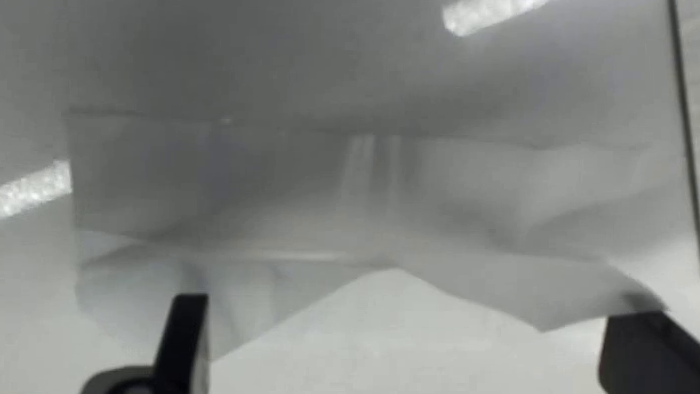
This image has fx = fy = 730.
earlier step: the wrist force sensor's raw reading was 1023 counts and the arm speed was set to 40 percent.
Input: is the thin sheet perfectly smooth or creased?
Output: creased and uneven
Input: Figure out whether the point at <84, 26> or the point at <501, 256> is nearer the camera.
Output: the point at <84, 26>
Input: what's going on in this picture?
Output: a thin, see-through greyish sheet lies on a smooth pale grey surface, with dark gripper fingers poking in at the bottom corners.
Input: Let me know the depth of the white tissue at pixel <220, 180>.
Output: approx. 159 mm
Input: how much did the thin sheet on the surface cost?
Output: i can't tell what it cost from a photo.
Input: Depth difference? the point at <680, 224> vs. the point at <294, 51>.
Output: approx. 29 mm
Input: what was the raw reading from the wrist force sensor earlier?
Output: it was 1023 counts.
